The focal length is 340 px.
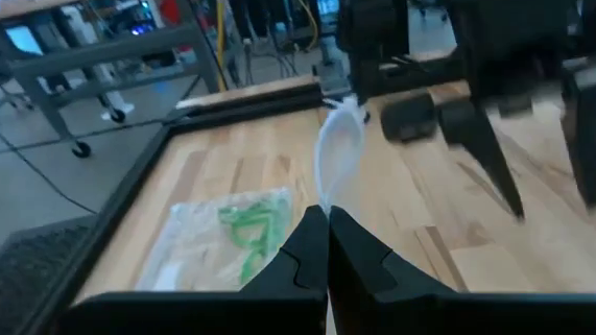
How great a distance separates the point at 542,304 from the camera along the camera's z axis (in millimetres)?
34

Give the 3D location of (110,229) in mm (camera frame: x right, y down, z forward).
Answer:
(-229, 75, 408)

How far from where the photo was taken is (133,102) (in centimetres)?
332.4

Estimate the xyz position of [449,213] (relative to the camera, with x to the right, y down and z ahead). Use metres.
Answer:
(0.148, 0.045, 0.332)

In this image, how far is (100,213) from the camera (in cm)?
42.2

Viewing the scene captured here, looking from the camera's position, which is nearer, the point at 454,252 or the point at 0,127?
the point at 454,252

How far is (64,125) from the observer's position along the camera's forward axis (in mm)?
2535

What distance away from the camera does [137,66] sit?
3.65 meters

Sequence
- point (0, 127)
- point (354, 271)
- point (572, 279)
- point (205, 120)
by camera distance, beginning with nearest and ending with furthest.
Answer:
1. point (354, 271)
2. point (572, 279)
3. point (205, 120)
4. point (0, 127)

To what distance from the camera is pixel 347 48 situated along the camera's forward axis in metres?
0.55

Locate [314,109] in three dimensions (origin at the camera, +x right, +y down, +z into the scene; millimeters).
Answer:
(29, -102, 592)

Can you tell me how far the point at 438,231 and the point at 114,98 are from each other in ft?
11.09

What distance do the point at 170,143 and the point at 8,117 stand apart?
4483 millimetres

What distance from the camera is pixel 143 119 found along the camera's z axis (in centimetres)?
286.3

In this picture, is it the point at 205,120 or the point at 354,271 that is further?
the point at 205,120

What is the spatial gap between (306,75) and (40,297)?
23.27 inches

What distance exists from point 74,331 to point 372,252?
54 mm

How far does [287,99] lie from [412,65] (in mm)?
234

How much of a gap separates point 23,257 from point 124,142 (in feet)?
6.77

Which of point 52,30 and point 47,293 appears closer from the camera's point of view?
point 47,293

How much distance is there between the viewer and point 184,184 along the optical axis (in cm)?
47.5

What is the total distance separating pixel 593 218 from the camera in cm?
29.1

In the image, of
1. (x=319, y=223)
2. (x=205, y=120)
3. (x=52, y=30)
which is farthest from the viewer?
(x=52, y=30)
